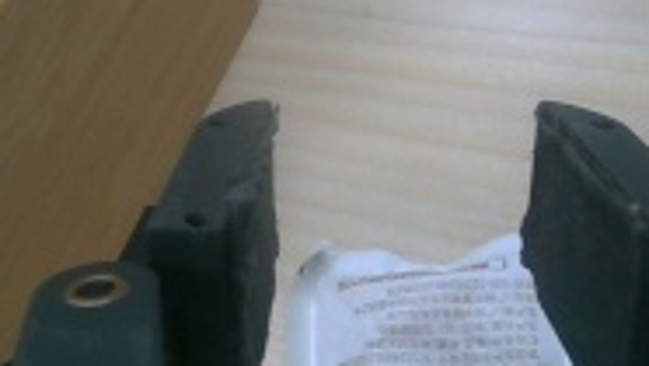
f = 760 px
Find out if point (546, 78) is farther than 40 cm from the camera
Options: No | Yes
No
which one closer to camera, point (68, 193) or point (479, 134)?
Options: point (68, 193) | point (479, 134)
point (68, 193)
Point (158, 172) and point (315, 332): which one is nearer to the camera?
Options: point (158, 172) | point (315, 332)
point (315, 332)
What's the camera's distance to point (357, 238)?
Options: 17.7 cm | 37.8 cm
17.7 cm
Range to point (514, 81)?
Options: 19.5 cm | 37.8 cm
19.5 cm
